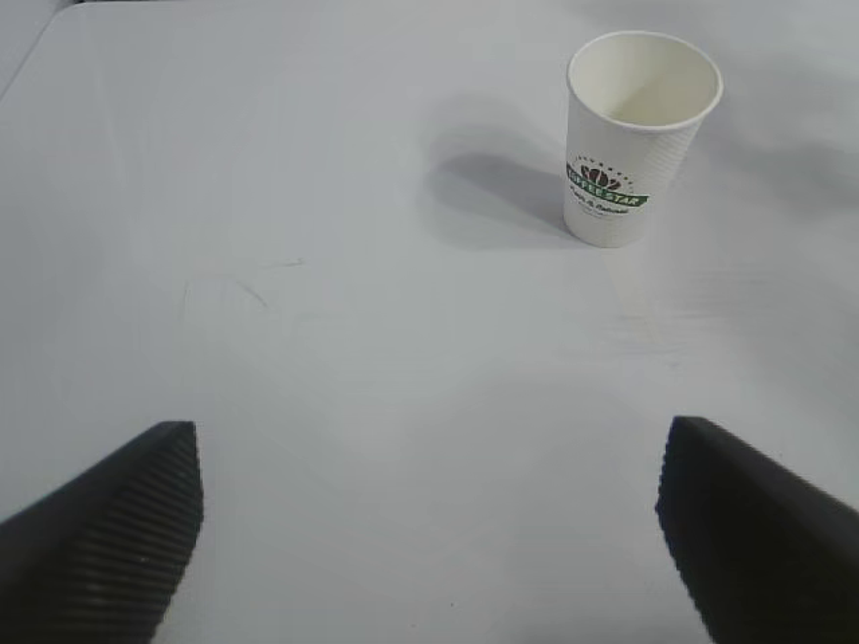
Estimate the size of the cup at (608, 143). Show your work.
Physical size ≈ 13.1 cm
Edge pixels: (565, 220), (669, 36)
Size in the image = √((669 − 565)² + (220 − 36)²) = 211 px
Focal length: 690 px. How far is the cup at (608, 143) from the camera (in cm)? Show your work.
Distance from the camera = focal length × physical size / size in the image = 690 × 13.1 / 211 = 42.8 cm
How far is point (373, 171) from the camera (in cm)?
53.0
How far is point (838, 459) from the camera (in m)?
0.391
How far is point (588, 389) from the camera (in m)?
0.420
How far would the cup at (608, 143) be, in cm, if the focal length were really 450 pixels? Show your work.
Distance from the camera = focal length × physical size / size in the image = 450 × 13.1 / 211 = 27.9 cm
